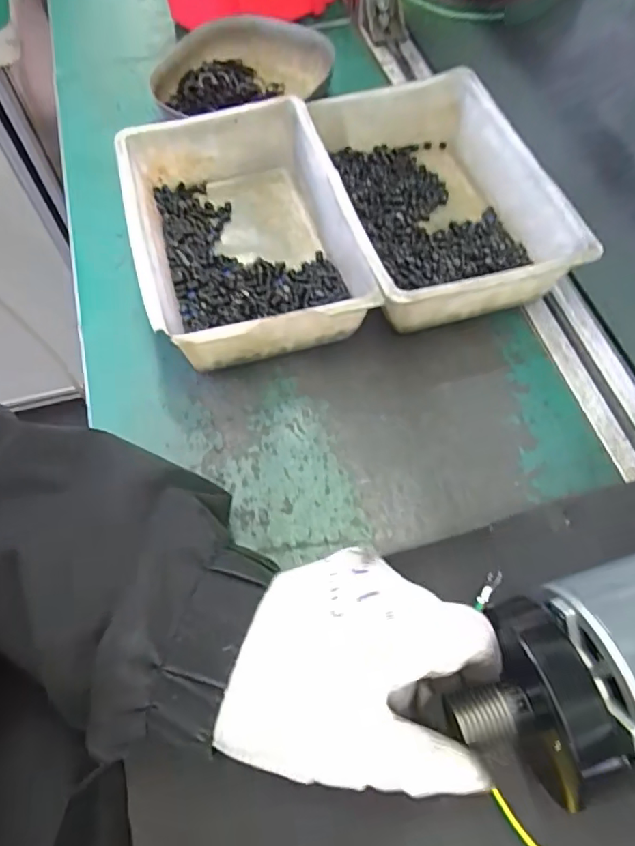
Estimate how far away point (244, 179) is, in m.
0.35
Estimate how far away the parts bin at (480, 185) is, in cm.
38.5
